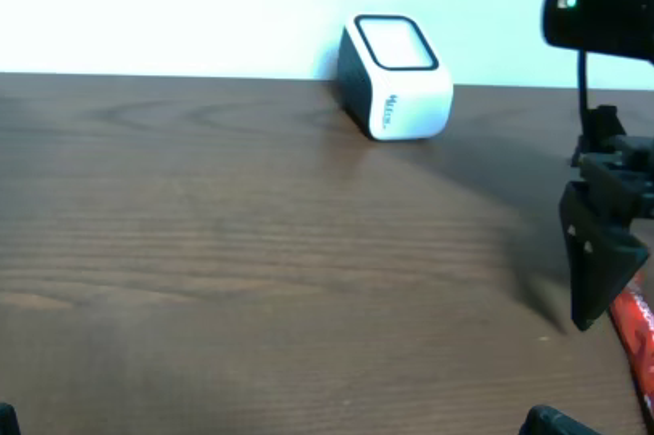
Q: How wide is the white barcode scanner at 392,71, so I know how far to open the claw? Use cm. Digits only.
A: 11.4
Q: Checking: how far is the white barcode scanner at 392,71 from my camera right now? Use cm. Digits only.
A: 48.5
